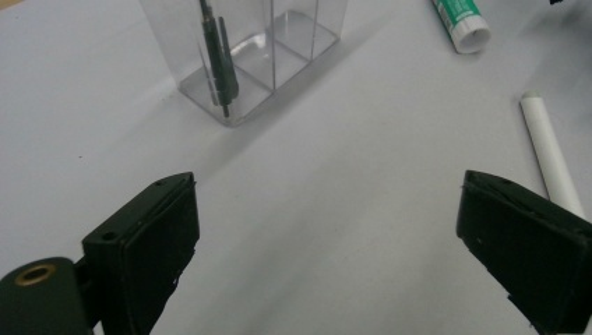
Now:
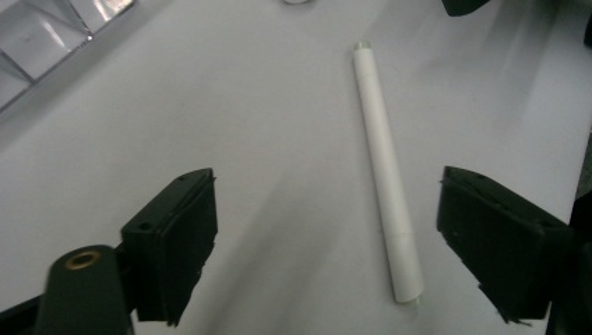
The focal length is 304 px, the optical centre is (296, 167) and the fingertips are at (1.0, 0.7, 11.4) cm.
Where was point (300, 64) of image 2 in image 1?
[474, 104]
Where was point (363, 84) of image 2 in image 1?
[536, 128]
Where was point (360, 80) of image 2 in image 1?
[532, 124]
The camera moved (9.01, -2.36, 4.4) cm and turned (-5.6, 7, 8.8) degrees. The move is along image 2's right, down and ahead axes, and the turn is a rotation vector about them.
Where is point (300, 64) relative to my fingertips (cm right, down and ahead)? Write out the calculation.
Match in image 1: (474, 104)
Lens distortion: small
Without the rotation = (474, 104) rotated by (5.6, -7, -8.8) degrees = (418, 54)
Parallax in x = 418 - 300 = 118 px
Pixels from centre = 418 - 296 = 122 px
Depth = (focal length * move right - pixels from centre * move ahead) / parallax = (304 * 9.01 - 122 * 4.4) / 118 = (2739.04 - 536.8) / 118 = 2202.24 / 118 = 18.7 cm
Right of the camera = (x - centre x) * depth / focal length = (300 - 296) * 18.7 / 304 = 0.2 cm
Down from the camera = (y - centre y) * depth / focal length = (64 - 167) * 18.7 / 304 = -6.3 cm
Offset = (right, down, depth) - fingertips = (0.2, -6.3, 18.7) - (1.0, 0.7, 11.4) = (-0.8, -7.0, 7.3) cm
Would closing now pinch that exact spot? no
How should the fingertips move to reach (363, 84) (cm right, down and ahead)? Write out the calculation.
Match in image 1: (536, 128)
Lens distortion: small
Without the rotation = (536, 128) rotated by (5.6, -7, -8.8) degrees = (475, 70)
Parallax in x = 475 - 363 = 112 px
Pixels from centre = 475 - 296 = 179 px
Depth = (focal length * move right - pixels from centre * move ahead) / parallax = (304 * 9.01 - 179 * 4.4) / 112 = (2739.04 - 787.6) / 112 = 1951.44 / 112 = 17.4 cm
Right of the camera = (x - centre x) * depth / focal length = (363 - 296) * 17.4 / 304 = 3.8 cm
Down from the camera = (y - centre y) * depth / focal length = (84 - 167) * 17.4 / 304 = -4.8 cm
Offset = (right, down, depth) - fingertips = (3.8, -4.8, 17.4) - (1.0, 0.7, 11.4) = (2.8, -5.5, 6.0) cm
Would closing now pinch that exact spot? no
